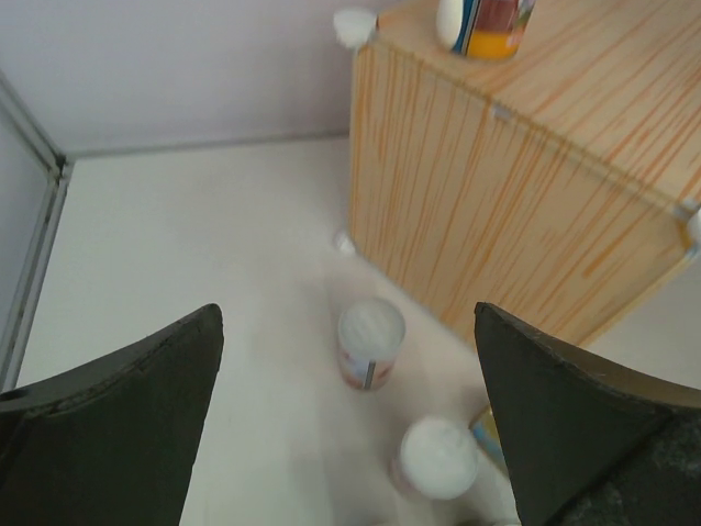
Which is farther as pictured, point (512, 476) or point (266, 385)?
point (266, 385)

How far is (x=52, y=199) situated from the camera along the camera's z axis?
67.4cm

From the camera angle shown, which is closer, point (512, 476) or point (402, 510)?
point (512, 476)

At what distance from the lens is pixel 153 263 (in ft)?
1.95

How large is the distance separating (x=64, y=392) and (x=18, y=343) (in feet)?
1.96

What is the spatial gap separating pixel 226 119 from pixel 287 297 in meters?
0.34

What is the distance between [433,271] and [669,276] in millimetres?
239

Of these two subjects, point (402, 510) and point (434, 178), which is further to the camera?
point (402, 510)

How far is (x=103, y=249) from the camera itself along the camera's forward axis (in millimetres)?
602

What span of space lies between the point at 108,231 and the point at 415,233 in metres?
0.45

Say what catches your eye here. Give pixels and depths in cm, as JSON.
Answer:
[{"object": "white-red tube", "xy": [371, 345], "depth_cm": 41.0}]

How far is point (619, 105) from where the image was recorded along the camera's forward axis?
30.6cm

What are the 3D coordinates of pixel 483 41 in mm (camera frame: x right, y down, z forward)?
(101, -168, 319)

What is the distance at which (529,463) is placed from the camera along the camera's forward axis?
0.342 feet

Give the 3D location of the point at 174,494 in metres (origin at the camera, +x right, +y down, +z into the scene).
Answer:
(-0.046, 0.060, 0.110)

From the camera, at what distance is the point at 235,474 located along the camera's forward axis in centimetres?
45.5

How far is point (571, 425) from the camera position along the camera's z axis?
0.273ft

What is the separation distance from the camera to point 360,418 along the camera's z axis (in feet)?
1.61
